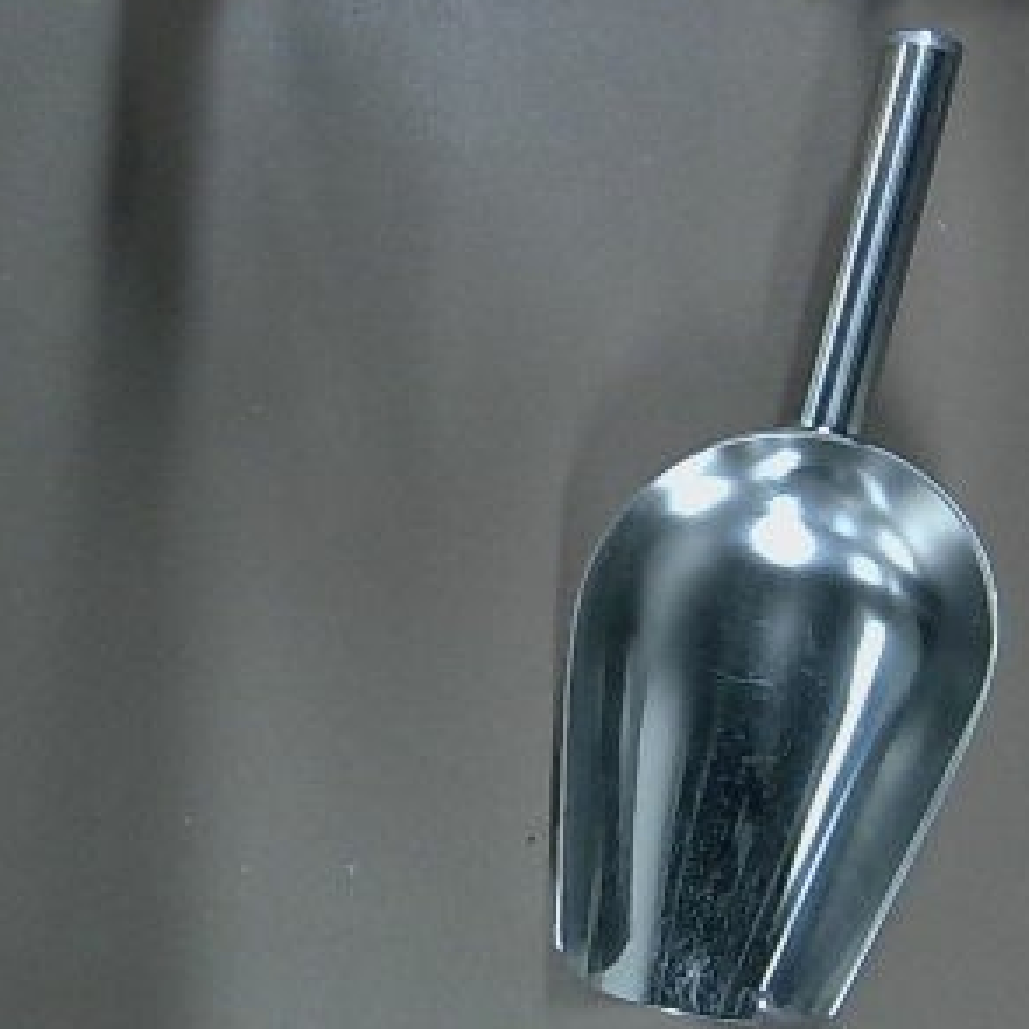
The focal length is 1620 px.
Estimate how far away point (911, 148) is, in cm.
37.0
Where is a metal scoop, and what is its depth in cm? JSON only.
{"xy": [782, 645], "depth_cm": 38.0}
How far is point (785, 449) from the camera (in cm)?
37.2
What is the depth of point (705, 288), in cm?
42.0
